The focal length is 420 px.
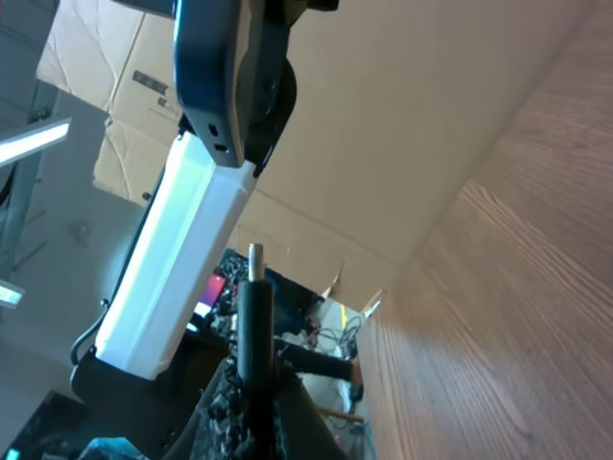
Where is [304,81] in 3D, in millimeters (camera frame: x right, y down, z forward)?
(-5, -279, 777)

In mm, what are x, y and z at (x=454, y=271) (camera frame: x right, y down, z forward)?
(251, 71, 738)

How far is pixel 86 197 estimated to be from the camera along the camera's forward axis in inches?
159.25

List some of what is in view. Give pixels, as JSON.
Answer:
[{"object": "bright phone", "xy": [211, 290]}]

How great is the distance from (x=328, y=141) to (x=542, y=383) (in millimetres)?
531

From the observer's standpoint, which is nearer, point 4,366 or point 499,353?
point 499,353

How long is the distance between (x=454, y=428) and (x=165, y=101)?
2.416 ft

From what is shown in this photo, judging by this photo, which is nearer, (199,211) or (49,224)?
(199,211)

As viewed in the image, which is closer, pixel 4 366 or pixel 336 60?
pixel 336 60

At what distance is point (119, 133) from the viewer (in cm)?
81.1

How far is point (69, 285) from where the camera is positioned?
4.34 meters

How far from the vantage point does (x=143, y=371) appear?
0.28m

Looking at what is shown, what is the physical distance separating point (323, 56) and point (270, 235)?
373 millimetres

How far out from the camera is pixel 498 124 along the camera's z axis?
80.8 centimetres

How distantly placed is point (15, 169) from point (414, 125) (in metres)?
4.23

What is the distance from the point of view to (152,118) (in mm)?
803

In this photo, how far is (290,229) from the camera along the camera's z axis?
2.928 feet

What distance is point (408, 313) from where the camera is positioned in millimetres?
814
